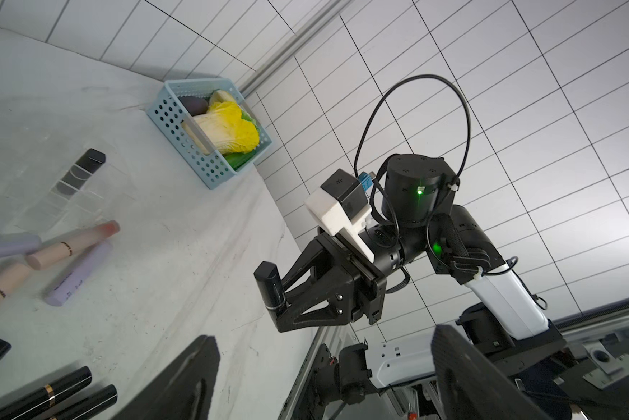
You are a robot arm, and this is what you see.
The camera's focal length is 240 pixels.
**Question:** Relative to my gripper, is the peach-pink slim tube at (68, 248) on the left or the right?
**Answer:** My answer: left.

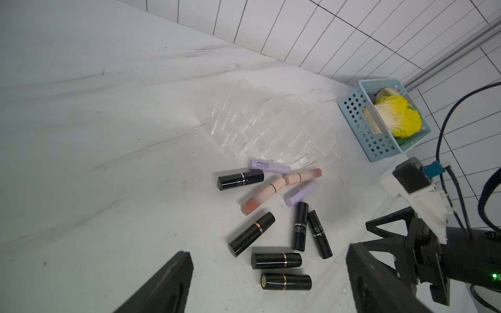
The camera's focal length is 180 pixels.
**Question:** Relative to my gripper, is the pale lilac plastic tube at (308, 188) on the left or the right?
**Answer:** My answer: right.

